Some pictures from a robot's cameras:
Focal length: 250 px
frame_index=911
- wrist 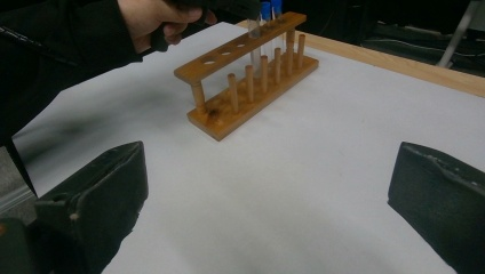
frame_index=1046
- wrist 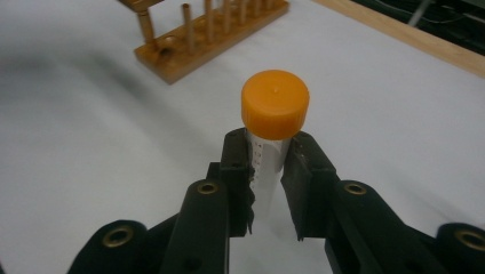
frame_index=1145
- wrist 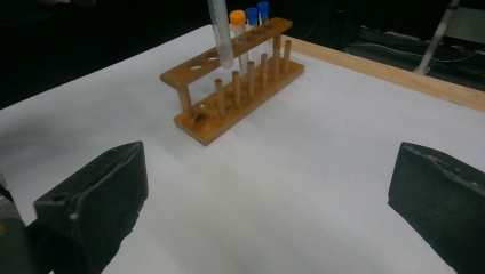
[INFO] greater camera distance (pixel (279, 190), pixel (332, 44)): Pixel (332, 44).
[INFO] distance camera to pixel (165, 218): 25.7 cm.
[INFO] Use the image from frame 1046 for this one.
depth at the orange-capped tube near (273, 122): 6.1 cm.
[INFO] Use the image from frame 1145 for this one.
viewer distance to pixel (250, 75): 35.0 cm.
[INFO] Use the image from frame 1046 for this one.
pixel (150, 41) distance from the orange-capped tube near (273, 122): 27.7 cm.
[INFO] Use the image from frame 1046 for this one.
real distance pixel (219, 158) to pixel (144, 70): 15.5 cm.
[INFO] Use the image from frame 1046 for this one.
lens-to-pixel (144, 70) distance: 30.3 cm.
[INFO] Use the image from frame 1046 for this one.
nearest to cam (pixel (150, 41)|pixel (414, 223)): Pixel (414, 223).
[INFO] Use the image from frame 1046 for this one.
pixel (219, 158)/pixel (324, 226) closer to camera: Pixel (324, 226).
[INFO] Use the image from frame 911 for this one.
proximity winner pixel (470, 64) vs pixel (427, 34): Pixel (470, 64).
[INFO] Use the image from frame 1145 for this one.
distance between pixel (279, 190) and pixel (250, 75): 16.6 cm.
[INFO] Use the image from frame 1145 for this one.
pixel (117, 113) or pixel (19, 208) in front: Pixel (19, 208).
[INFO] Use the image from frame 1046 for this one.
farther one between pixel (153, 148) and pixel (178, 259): Pixel (153, 148).
